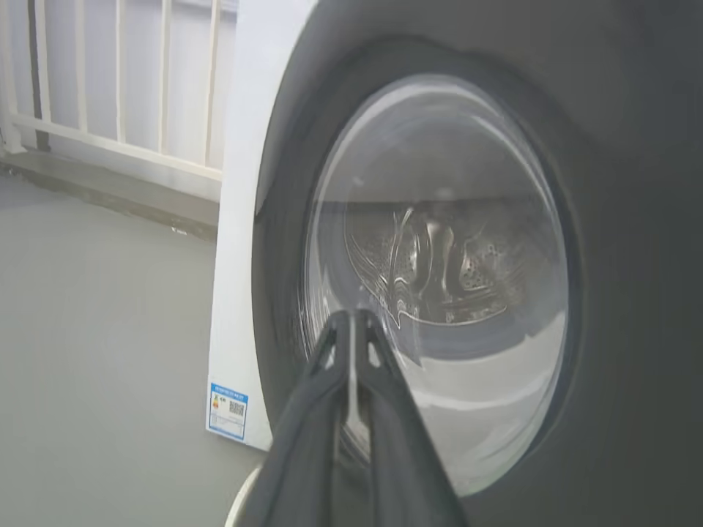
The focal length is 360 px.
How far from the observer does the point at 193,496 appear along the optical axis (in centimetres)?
54.4

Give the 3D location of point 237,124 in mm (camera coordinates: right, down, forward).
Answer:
(-133, -164, 424)

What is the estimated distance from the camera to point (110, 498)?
51.5 centimetres

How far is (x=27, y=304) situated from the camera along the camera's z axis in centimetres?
83.4

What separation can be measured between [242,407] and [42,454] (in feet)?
1.005

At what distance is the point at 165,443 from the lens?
611 millimetres

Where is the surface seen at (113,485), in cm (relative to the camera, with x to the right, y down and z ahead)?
(-34.7, 32.6, 53.1)

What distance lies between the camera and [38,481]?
0.508m

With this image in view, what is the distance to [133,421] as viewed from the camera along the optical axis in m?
0.633

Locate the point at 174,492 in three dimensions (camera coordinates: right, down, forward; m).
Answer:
(-0.262, 0.342, 0.542)

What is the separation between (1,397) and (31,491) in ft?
0.701

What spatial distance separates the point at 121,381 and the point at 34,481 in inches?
8.43

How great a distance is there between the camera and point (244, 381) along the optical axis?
55.9cm

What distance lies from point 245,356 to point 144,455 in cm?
24.8

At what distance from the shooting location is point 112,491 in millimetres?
524

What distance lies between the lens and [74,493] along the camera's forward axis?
1.668ft
